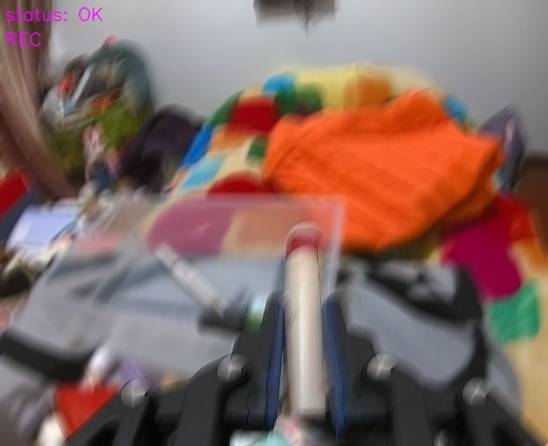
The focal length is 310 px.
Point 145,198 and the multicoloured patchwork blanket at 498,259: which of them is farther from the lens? The multicoloured patchwork blanket at 498,259
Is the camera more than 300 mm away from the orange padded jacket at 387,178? Yep
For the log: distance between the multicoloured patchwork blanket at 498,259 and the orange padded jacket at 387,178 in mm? 238 mm
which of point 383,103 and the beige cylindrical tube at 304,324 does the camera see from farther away Point 383,103
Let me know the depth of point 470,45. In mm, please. 1227 mm
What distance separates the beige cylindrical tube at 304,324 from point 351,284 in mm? 175 mm
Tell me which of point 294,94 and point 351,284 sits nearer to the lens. Point 351,284
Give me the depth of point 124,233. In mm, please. 340 mm
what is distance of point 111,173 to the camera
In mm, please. 1125 mm
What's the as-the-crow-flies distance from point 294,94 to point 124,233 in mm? 676 mm
